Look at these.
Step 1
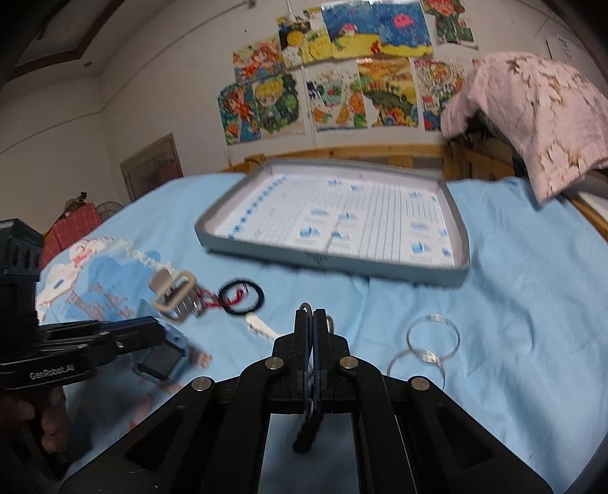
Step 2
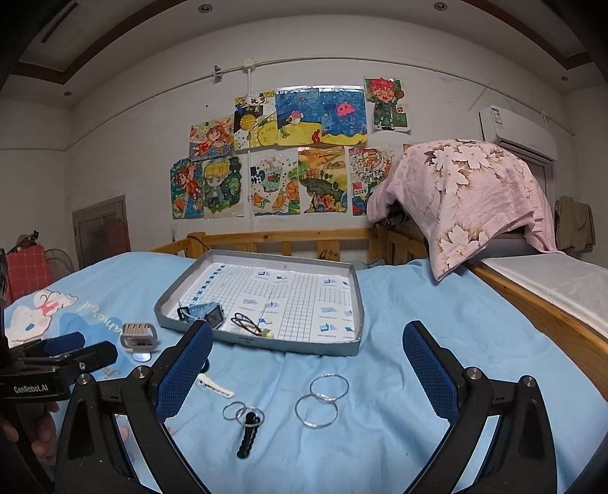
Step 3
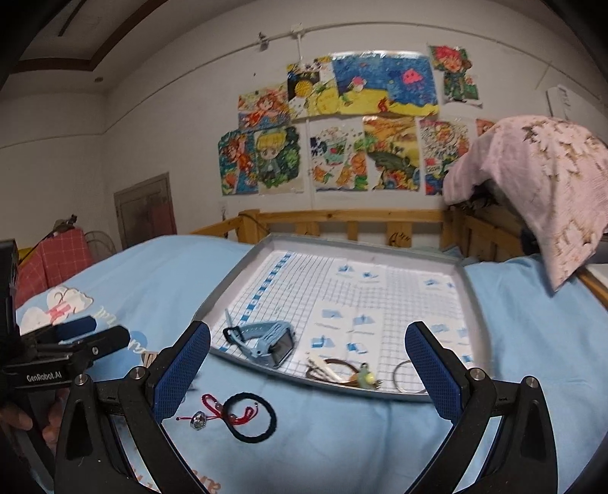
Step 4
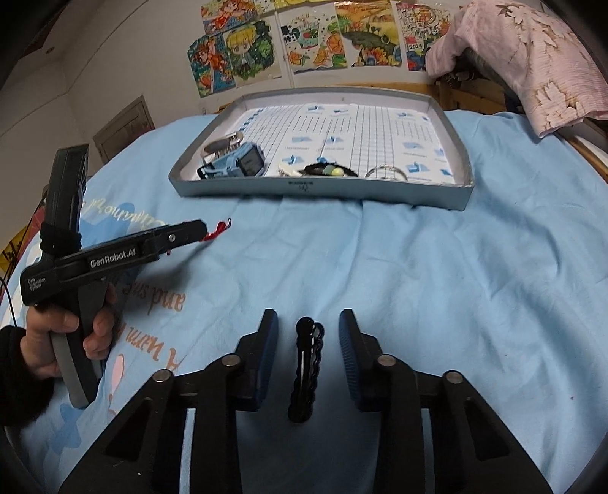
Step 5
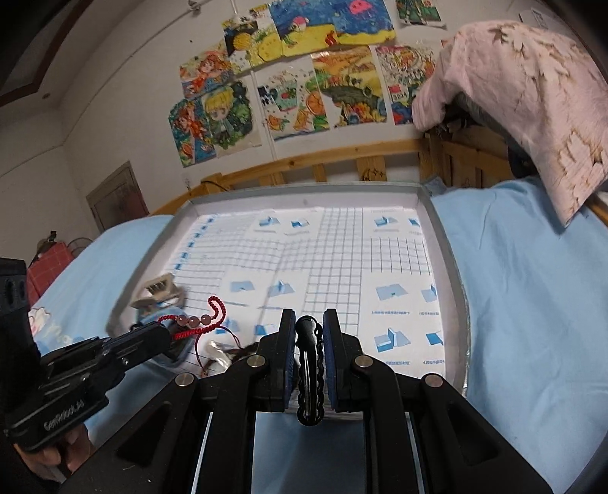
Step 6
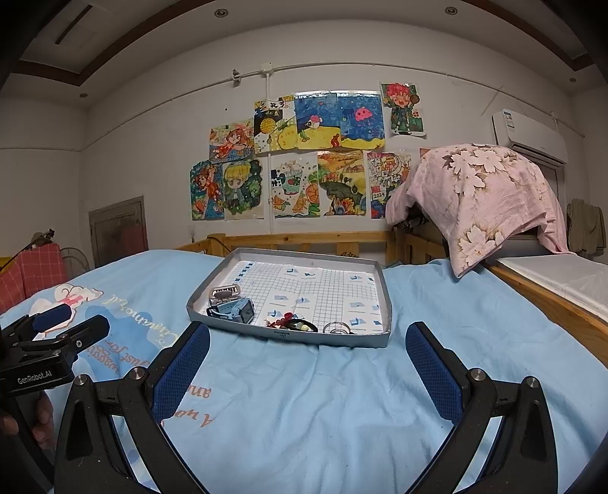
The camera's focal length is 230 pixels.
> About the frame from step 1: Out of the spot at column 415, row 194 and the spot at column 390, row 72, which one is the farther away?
The spot at column 390, row 72
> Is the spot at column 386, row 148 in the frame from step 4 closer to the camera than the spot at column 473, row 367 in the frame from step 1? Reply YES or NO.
NO
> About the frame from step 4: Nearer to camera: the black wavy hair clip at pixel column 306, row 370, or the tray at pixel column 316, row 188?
The black wavy hair clip
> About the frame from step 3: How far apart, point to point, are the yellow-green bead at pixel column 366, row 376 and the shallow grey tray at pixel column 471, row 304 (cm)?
19.2 centimetres
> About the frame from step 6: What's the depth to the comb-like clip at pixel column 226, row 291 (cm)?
40.1 centimetres
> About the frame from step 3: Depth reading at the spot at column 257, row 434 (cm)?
16.5 centimetres
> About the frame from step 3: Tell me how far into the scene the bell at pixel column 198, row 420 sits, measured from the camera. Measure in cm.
17.2 centimetres
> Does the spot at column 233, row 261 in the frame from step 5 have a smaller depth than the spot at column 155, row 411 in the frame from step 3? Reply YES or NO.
NO
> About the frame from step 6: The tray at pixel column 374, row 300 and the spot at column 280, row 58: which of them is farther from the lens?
The spot at column 280, row 58
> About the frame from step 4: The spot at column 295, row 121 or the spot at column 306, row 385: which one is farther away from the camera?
The spot at column 295, row 121
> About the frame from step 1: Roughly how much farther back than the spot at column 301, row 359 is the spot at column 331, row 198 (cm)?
28.7 centimetres
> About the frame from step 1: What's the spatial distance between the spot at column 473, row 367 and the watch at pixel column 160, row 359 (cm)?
23.8 centimetres
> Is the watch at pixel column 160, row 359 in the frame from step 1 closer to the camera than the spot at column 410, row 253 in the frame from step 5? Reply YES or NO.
YES
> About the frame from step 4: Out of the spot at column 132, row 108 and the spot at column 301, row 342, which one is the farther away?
The spot at column 132, row 108
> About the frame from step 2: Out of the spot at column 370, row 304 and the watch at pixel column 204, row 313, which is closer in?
The watch at pixel column 204, row 313
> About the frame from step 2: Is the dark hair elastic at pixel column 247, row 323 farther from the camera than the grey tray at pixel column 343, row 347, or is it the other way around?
The dark hair elastic
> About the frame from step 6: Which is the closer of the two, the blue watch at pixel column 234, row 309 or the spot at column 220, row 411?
The spot at column 220, row 411
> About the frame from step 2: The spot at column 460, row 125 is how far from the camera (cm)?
106.0 centimetres
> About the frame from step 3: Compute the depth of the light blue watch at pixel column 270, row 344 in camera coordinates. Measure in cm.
22.0 centimetres
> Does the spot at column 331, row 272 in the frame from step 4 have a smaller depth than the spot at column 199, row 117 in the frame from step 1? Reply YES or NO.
YES
